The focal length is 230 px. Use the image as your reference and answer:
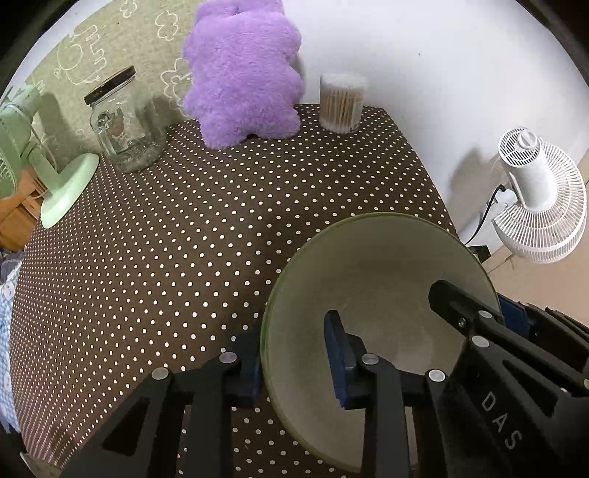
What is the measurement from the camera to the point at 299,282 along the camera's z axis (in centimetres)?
10.1

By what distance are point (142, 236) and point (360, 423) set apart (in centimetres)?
23.7

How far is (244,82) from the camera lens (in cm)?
17.3

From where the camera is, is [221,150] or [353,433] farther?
[221,150]

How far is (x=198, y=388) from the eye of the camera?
0.06m

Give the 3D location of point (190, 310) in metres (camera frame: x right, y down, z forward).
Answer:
(-0.081, 0.042, 0.155)

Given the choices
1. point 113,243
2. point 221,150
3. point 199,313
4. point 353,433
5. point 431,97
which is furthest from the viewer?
point 431,97

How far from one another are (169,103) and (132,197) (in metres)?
0.18

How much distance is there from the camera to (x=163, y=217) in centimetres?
19.6

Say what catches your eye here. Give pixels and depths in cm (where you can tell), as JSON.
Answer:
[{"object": "pale green-rimmed bowl", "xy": [379, 279], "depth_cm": 12.5}, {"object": "toothpick holder", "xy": [342, 103], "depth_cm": 21.2}, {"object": "purple plush toy", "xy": [242, 69], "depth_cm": 16.3}, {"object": "brown dotted tablecloth", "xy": [184, 238], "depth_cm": 18.4}, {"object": "glass jar", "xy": [121, 121]}]

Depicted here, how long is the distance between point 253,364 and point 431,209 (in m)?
0.21

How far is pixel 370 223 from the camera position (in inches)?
4.34

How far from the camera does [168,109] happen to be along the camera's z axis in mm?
269

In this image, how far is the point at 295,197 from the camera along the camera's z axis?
7.94 inches

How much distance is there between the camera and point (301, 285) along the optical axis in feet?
0.34

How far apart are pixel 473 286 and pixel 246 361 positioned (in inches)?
4.78

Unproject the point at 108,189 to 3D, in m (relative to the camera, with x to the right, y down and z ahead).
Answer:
(-0.264, -0.092, 0.225)

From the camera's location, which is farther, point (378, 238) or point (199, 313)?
point (199, 313)
